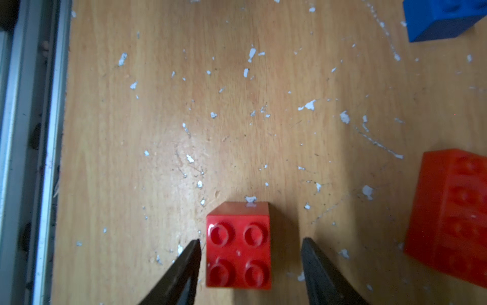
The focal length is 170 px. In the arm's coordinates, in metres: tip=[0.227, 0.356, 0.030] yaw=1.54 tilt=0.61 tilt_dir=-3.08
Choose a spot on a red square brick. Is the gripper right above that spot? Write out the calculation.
Red square brick: pixel (238, 251)
Where the gripper would land: (247, 248)
Gap right in the picture ≈ -0.003 m
Gap up in the picture ≈ 0.004 m
Picture right, in the arm's axes = (cos(yaw), sin(yaw)) = (cos(1.54), sin(1.54)) = (0.031, 1.000)
Picture up, in the arm's axes = (-sin(yaw), cos(yaw)) = (-1.000, 0.031)
Move = gap right × picture right + gap up × picture up = -0.003 × (0.031, 1.000) + 0.004 × (-1.000, 0.031) = (-0.004, -0.003) m
Goal = tip + move = (0.227, 0.356) + (-0.004, -0.003) = (0.223, 0.353) m
Length of the move = √((-0.004)² + (-0.003)²) = 0.005 m
Lined up (within 0.02 m)? 0.005 < 0.02, so yes
